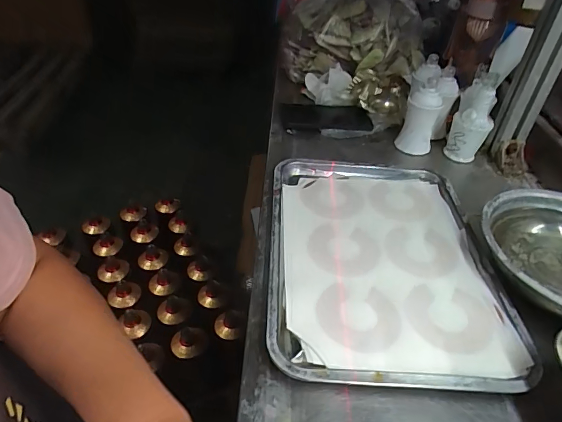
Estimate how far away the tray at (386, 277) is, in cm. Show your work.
Edge pixels: (266, 345), (534, 345)
Physical size: about 31.9 cm
Apparent size = 534 - 266 = 268 px
Focal length: about 400 px
Distance = focal length * physical size / apparent size = 400 * 31.9 / 268 = 47.6 cm
